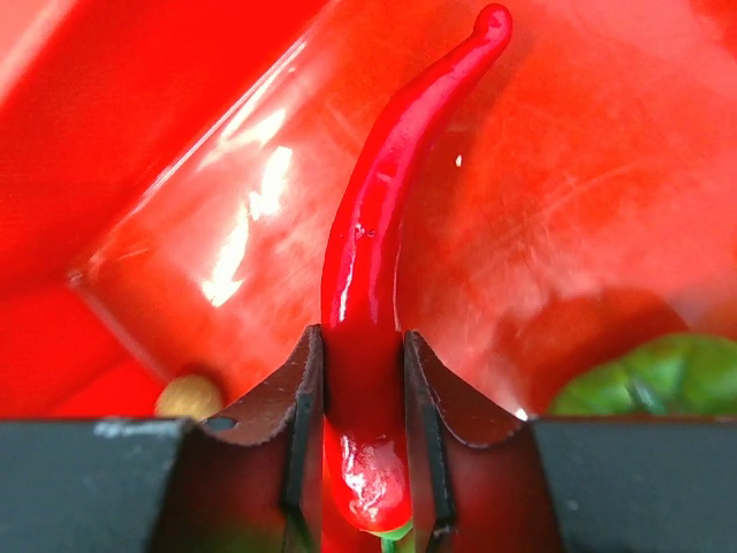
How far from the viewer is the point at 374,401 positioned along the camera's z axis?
0.129 meters

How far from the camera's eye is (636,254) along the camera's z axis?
0.150 metres

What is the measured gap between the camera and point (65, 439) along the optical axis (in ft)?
0.109

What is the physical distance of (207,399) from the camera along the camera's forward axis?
0.174 metres

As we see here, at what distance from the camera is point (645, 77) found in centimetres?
13.6

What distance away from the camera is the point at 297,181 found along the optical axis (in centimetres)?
15.8

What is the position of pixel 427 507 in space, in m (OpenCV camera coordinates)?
(0.010, 0.040, 0.080)

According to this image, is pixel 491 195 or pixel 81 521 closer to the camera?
pixel 81 521

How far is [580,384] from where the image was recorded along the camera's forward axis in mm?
148

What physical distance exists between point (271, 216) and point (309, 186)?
0.018 meters

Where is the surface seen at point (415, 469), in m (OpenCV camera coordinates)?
(0.009, 0.042, 0.100)

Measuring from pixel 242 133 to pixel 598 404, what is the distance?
0.482ft

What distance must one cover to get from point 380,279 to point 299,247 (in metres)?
0.048

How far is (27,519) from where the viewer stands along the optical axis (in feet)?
0.098

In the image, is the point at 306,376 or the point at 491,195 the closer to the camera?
the point at 306,376

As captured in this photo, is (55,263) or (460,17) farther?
(55,263)

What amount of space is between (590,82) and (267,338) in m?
0.142

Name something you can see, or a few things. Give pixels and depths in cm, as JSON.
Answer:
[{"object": "dark green pepper", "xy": [656, 373], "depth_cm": 13.2}, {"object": "long red chilli", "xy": [380, 230], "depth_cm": 12.7}]
